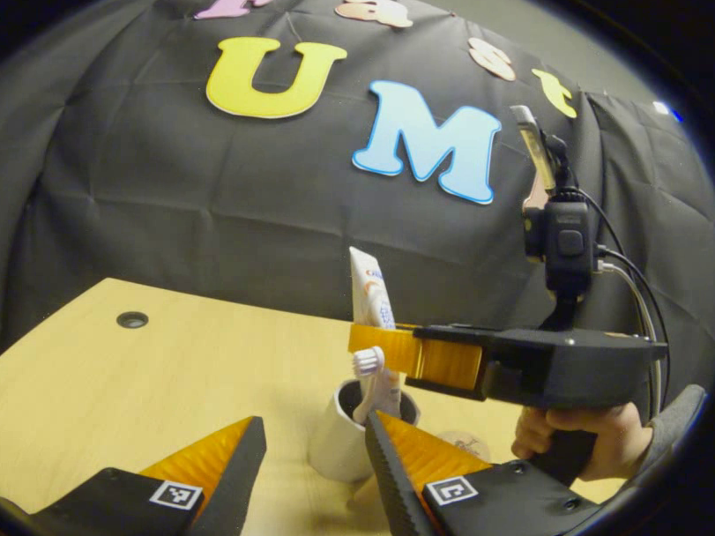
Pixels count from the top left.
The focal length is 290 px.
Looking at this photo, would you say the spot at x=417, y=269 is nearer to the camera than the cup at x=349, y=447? no
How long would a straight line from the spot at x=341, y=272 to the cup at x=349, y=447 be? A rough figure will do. Around 52 centimetres, point to point.
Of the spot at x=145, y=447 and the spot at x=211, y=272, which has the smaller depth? It's the spot at x=145, y=447.
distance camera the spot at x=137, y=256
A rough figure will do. That's 57 centimetres.
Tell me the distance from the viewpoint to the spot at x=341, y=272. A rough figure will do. Approximately 70 centimetres.
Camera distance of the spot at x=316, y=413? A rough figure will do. Looks like 32 centimetres.
